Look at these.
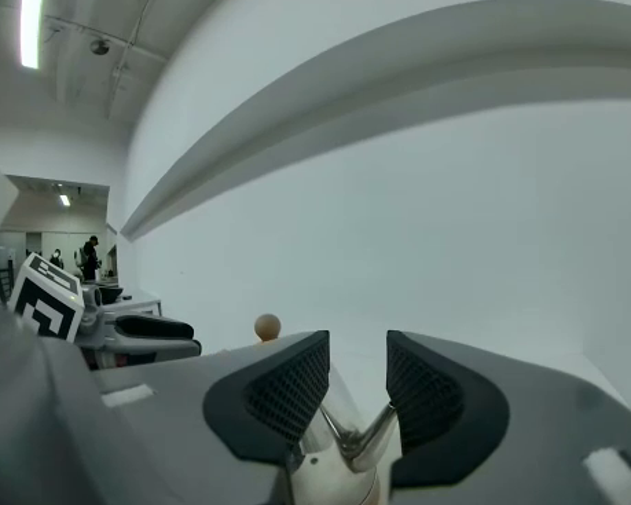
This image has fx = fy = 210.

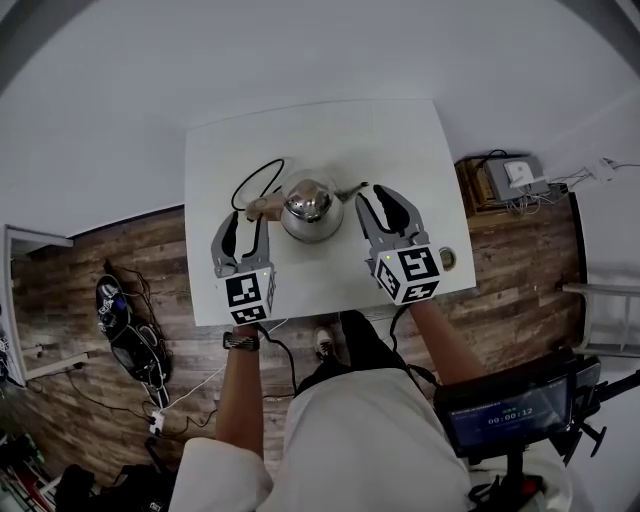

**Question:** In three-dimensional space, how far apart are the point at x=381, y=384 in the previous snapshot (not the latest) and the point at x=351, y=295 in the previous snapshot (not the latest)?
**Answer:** 258 mm.

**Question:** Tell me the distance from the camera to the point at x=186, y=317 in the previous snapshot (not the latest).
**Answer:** 1230 mm.

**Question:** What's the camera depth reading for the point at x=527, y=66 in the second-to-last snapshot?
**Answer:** 189 mm.

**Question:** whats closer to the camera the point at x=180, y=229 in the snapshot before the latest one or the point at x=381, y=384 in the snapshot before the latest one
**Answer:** The point at x=381, y=384 in the snapshot before the latest one.

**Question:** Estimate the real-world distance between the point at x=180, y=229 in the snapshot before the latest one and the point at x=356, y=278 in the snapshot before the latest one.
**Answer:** 1122 mm.

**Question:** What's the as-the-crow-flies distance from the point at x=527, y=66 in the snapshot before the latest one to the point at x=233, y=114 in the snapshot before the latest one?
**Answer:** 769 mm.

